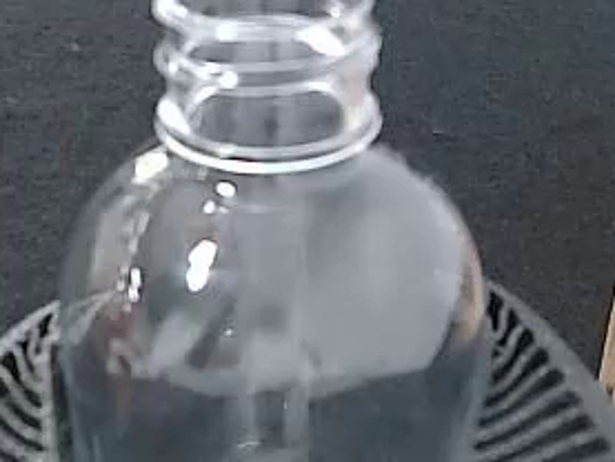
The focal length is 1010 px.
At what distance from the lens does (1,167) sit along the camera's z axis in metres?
0.324

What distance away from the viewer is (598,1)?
387 millimetres

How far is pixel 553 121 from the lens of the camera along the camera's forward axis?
1.129ft

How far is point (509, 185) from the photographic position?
0.324 metres

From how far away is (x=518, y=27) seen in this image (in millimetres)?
376

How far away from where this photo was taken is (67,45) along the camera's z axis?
1.189 feet

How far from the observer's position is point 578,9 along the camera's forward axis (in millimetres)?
384

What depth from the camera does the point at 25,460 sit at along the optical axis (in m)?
0.125
